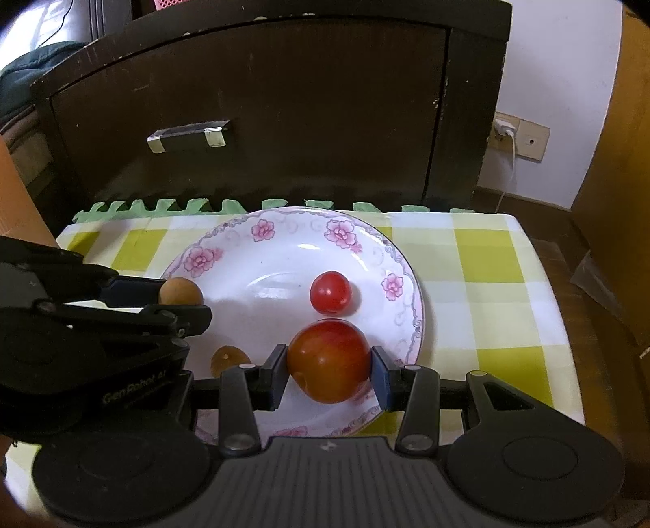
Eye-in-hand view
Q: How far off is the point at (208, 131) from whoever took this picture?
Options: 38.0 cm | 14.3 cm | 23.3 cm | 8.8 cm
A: 23.3 cm
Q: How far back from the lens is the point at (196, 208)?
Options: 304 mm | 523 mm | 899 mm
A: 304 mm
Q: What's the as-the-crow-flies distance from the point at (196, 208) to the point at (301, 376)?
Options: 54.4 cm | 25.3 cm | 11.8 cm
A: 25.3 cm
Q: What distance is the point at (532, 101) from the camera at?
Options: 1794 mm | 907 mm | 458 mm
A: 458 mm
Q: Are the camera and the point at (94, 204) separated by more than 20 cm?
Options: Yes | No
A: Yes
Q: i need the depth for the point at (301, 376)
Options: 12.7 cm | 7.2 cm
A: 12.7 cm
